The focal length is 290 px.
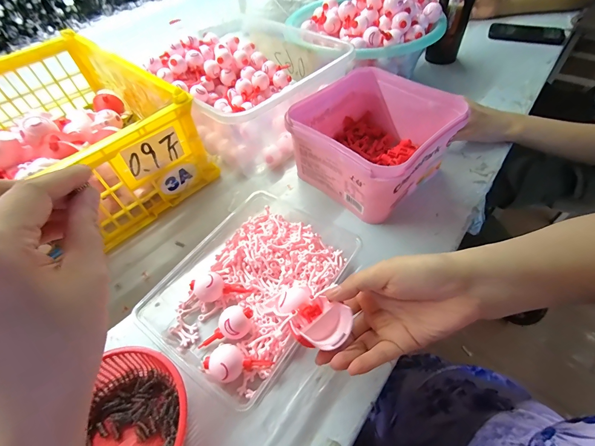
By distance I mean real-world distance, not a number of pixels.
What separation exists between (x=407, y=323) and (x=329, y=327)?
0.222ft

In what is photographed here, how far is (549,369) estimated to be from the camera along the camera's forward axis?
93.0 centimetres

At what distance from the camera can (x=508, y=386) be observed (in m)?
0.533

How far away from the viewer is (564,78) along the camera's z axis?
152.9cm

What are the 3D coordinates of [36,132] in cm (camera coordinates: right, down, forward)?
(-37.1, -12.9, 41.8)

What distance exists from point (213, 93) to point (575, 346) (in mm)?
1309

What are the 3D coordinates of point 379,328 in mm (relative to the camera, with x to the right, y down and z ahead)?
(73, 94, 262)

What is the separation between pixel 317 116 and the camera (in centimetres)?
46.7

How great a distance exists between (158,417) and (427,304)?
0.272 meters

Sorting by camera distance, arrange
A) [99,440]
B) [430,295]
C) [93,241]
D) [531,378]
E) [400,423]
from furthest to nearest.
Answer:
1. [531,378]
2. [400,423]
3. [99,440]
4. [430,295]
5. [93,241]

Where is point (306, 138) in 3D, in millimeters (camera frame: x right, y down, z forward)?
(12, -114, 398)

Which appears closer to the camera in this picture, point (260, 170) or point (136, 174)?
point (136, 174)

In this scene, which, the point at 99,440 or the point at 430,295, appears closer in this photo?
the point at 430,295

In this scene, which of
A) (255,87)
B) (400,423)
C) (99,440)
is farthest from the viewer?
(255,87)

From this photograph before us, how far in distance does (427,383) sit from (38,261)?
532 mm

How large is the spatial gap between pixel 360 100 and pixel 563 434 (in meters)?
0.479

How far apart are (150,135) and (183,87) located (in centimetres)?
24.4

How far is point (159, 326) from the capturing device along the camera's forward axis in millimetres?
352

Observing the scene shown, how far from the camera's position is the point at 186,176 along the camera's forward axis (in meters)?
0.470

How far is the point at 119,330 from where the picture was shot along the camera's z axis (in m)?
0.346

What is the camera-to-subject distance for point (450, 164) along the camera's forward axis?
0.476 m

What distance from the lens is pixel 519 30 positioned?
28.64 inches

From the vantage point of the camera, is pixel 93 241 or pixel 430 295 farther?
pixel 430 295
